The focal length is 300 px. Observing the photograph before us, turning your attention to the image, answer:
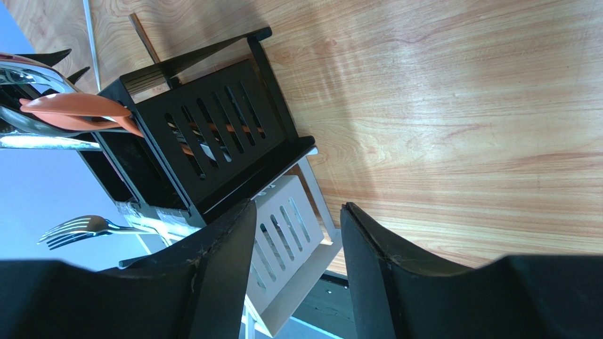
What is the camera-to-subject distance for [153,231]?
0.285 metres

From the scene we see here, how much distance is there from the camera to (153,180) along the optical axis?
10.14 inches

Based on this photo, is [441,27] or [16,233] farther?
[16,233]

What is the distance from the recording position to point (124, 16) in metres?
0.365

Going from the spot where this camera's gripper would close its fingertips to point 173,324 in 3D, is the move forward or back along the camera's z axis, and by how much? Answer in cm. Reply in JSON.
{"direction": "back", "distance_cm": 8.9}

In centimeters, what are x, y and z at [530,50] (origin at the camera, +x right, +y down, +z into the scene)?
(12.3, -6.3, 15.9)

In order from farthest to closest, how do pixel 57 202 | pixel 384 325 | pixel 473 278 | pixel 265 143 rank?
1. pixel 57 202
2. pixel 265 143
3. pixel 384 325
4. pixel 473 278

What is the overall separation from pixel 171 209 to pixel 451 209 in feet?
0.701

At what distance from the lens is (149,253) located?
34.8 cm

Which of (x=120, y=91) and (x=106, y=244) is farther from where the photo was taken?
(x=106, y=244)

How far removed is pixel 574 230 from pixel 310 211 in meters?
0.195

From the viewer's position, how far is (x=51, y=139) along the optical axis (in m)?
0.266

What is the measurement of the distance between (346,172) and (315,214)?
71mm

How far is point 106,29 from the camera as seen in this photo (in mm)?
407

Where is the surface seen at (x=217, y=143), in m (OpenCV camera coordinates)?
(-0.058, -0.018, 0.221)

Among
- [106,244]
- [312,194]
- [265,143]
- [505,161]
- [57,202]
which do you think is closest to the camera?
[505,161]

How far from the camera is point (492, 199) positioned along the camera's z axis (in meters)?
0.212

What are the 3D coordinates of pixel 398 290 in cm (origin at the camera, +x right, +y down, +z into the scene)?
(2.0, 2.5, 6.1)

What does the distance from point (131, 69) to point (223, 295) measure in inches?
17.05

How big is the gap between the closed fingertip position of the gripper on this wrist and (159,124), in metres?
0.101

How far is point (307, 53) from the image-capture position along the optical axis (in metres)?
0.241

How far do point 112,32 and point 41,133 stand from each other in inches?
9.72

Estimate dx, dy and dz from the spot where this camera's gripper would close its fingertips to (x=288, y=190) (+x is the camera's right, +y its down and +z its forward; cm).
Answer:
(-0.8, 0.3, 12.7)

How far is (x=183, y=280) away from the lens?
0.061 metres

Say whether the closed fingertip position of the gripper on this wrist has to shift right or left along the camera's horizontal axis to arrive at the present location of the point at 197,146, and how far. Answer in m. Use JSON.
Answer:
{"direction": "left", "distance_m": 0.068}

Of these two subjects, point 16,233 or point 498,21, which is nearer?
point 498,21

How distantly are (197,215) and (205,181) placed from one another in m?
0.025
